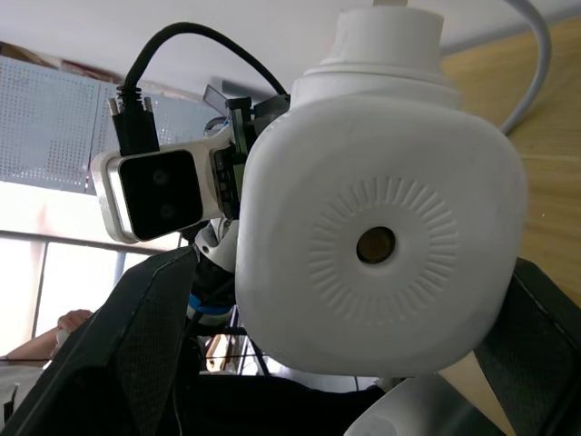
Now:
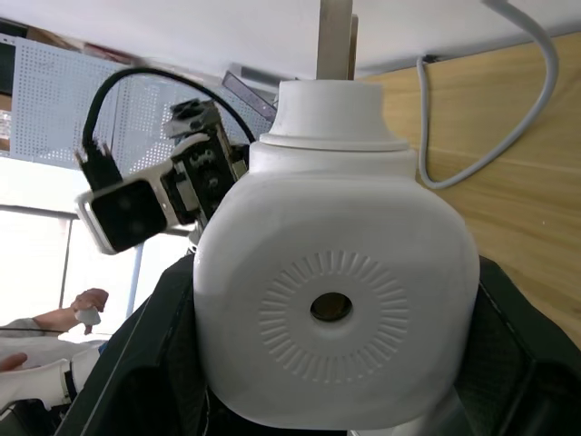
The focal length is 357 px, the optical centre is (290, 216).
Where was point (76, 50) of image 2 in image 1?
[53, 67]
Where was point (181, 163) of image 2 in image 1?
moved
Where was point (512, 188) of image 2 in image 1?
hidden
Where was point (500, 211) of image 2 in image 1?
hidden
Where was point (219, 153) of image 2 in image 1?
moved
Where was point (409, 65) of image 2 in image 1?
hidden
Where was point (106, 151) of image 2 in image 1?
moved
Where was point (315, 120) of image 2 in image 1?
moved
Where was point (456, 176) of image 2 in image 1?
hidden
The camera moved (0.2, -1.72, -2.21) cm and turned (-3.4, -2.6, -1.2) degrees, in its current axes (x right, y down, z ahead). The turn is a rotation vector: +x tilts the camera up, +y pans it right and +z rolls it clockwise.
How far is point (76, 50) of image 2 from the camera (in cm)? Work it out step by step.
In image 1: (53, 67)
Lens distortion: small
Corrected for the turn = (53, 67) rotated by (3.4, 2.6, 1.2) degrees = (73, 41)
Shift in y = 41 − 50 = -9 px, too small to triangulate
Depth by eye ≈ 113.8 cm
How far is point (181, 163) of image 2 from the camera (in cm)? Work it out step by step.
In image 1: it moved, so can't triangulate
Depth by eye ≈ 23.5 cm
